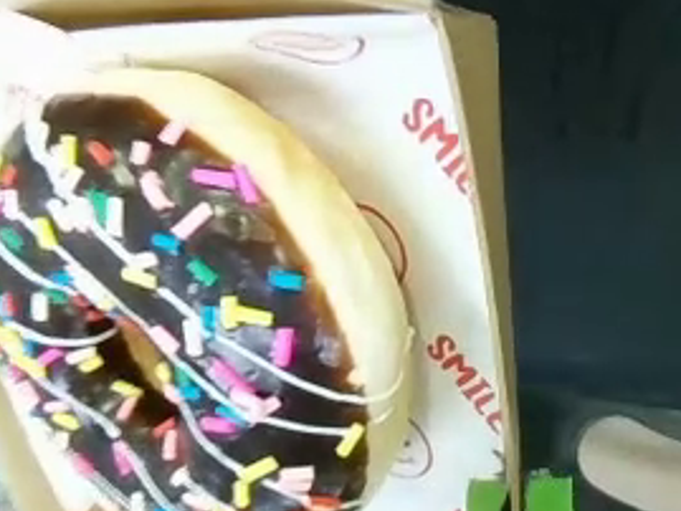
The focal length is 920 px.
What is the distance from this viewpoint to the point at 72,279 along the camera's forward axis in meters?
0.146

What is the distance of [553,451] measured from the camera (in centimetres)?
27.4

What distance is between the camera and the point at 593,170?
23.1 cm

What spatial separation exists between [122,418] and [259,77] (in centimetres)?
6.6

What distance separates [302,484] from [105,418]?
4.0cm

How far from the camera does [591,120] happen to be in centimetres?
22.3

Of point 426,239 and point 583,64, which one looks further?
point 583,64

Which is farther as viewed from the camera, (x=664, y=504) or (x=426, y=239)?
(x=664, y=504)

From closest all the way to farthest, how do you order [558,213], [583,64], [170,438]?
[170,438] < [583,64] < [558,213]

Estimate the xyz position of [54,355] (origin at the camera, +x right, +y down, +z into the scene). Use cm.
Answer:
(-5.1, 1.7, 15.8)

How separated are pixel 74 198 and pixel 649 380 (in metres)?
0.188

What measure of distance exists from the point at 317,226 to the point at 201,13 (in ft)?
0.120

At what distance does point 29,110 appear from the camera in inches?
5.66

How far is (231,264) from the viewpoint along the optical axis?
13.0cm

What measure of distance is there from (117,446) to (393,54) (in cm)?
8.6

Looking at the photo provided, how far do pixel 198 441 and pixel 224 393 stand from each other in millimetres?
13

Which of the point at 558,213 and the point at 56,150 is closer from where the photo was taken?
the point at 56,150

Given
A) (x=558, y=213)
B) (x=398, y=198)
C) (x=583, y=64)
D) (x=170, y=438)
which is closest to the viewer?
(x=398, y=198)

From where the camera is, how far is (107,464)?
0.534ft

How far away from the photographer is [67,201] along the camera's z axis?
0.139 m

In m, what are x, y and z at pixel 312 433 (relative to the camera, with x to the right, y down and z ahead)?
(-0.005, 0.027, 0.137)

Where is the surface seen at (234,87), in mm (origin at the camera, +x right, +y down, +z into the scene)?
(-16, -24, 132)

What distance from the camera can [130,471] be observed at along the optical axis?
16.0 centimetres
